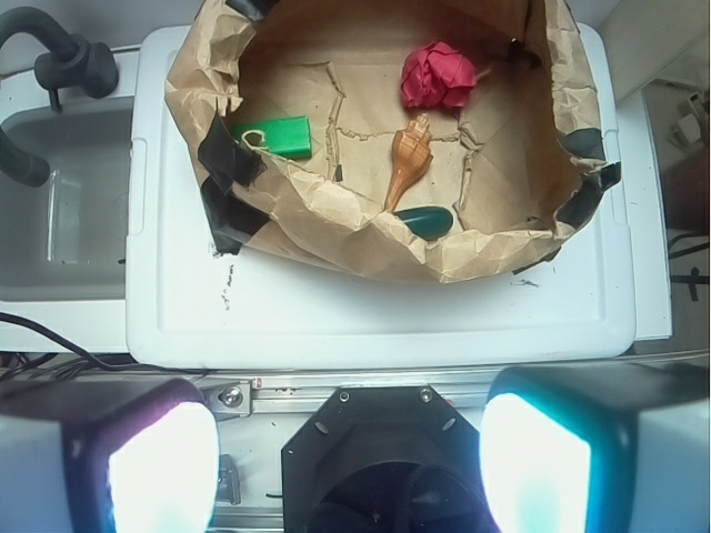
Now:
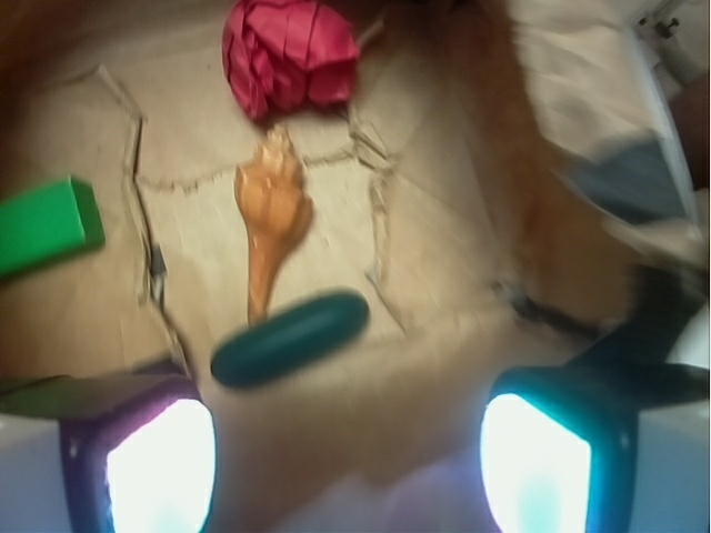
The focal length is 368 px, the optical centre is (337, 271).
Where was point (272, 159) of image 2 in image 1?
[419, 130]
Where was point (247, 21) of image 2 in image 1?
[427, 58]
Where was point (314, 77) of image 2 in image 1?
[449, 92]
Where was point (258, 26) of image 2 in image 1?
[432, 61]
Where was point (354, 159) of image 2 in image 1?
[458, 141]
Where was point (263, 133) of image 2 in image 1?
[410, 117]
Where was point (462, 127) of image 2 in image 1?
[522, 135]
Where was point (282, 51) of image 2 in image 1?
[440, 76]
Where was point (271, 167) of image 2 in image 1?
[418, 133]
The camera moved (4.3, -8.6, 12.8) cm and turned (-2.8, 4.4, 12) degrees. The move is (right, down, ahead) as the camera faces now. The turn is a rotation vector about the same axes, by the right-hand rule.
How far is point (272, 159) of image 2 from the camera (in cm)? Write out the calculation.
In image 1: (419, 130)
Lens distortion: small
Corrected for the turn = (419, 130) rotated by (2.8, -4.4, -12) degrees = (358, 99)
Shift in x = 358 − 272 = 86 px
Pixels from centre = 358 − 337 = 21 px
Depth = (focal length × move right − pixels from centre × move ahead) / shift = (368 × 4.3 − 21 × 12.8) / 86 = (1582.4 − 268.8) / 86 = 1313.6 / 86 = 15.3 cm
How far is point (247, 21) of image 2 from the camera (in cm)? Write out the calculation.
In image 1: (427, 58)
Lens distortion: too large to triangulate
Depth by eye ≈ 12.9 cm
